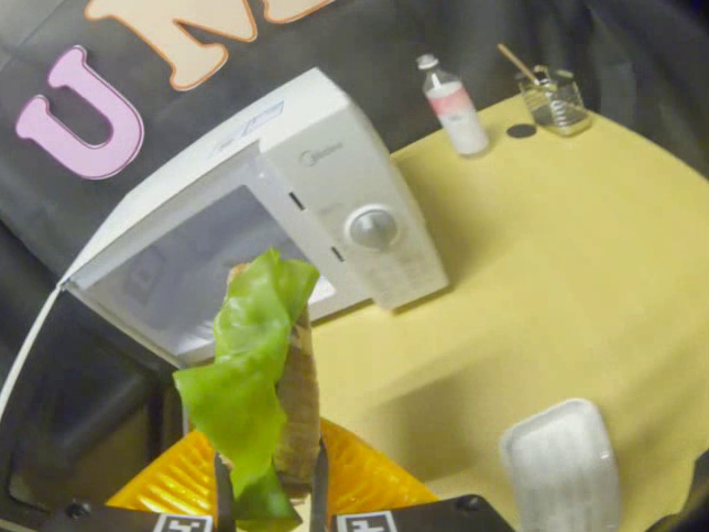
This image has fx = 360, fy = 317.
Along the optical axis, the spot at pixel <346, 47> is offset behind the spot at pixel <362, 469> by 383 millimetres.
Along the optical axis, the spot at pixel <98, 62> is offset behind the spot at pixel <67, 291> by 73 millimetres.
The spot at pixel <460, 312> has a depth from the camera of 366 millimetres.
